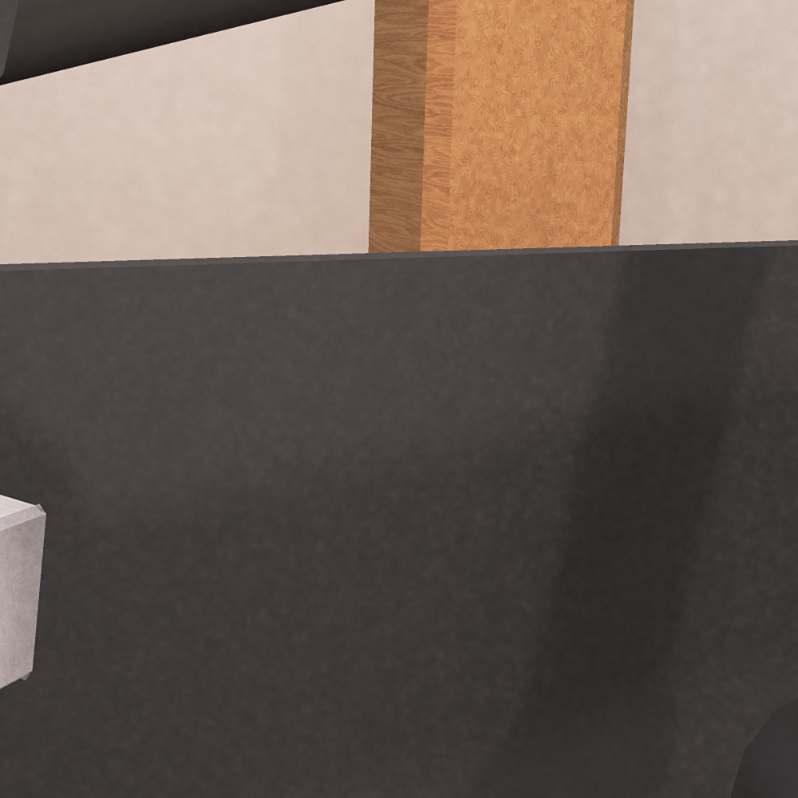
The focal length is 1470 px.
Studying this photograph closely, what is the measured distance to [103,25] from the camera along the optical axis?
39.9 cm

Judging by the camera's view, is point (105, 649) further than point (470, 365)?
No

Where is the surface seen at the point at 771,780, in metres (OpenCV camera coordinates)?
(0.155, 0.158, 0.610)

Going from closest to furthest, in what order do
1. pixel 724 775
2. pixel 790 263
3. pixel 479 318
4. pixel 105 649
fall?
pixel 105 649 < pixel 479 318 < pixel 790 263 < pixel 724 775

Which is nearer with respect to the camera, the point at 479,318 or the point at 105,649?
the point at 105,649

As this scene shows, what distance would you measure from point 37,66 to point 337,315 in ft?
0.943

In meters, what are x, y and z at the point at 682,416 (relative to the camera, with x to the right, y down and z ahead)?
(0.150, 0.009, 0.778)

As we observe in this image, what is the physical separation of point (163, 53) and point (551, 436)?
8.930ft

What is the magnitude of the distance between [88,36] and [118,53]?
0.018 m

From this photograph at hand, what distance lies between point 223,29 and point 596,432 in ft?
1.261

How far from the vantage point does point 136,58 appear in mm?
3281

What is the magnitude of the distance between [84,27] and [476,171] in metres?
1.708

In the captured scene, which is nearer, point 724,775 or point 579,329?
point 579,329

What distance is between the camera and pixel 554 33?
2.086m

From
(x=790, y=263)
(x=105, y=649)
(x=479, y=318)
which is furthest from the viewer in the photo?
(x=790, y=263)

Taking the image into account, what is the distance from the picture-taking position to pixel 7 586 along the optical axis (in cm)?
42.2

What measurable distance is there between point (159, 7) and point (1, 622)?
0.590 ft

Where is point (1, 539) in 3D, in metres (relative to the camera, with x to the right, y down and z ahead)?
(-0.112, 0.040, 0.415)

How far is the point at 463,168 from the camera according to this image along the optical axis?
207.0 cm

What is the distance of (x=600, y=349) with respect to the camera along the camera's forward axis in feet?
2.448

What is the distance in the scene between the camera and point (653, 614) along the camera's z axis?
0.799 metres

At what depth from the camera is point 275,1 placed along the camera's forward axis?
42.0 cm

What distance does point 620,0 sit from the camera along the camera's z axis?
2120 millimetres
